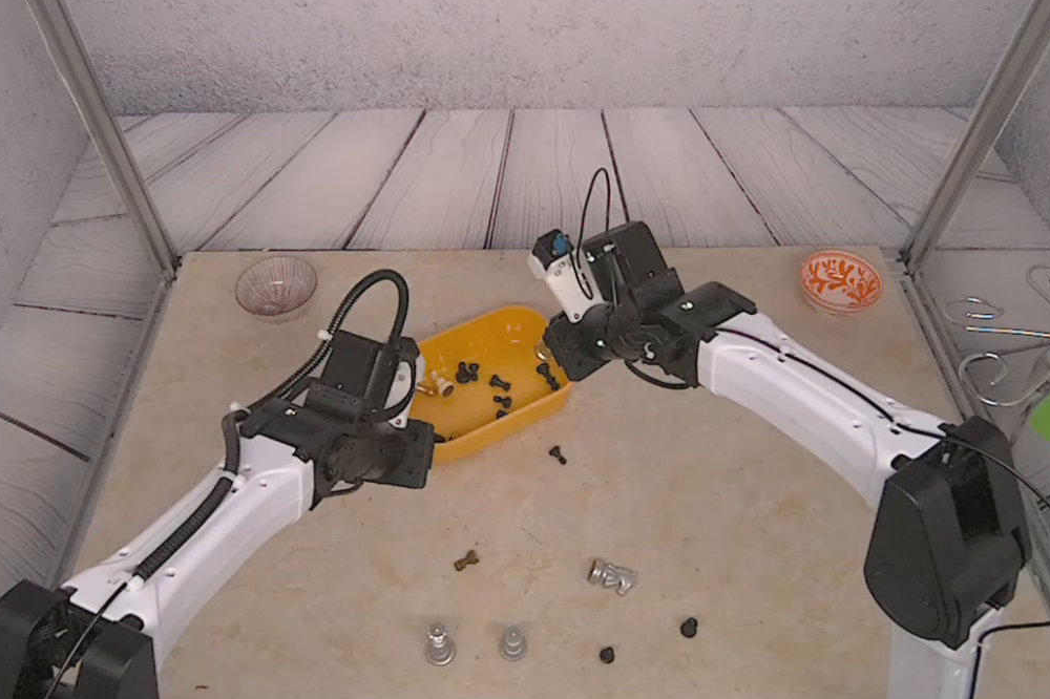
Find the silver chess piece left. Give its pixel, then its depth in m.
(439, 652), 0.837 m
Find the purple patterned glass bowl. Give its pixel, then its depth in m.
(275, 284), 1.167 m
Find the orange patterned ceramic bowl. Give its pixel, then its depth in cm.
(841, 283), 116.3 cm
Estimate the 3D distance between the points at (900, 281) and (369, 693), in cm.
96.8
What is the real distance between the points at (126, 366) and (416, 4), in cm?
66.5
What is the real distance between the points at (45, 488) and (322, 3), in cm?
67.5
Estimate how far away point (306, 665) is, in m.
0.850
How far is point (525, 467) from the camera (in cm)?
100.3
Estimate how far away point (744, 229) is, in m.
1.243
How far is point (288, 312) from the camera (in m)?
1.112
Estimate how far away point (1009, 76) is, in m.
1.012
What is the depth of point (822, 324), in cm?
111.9
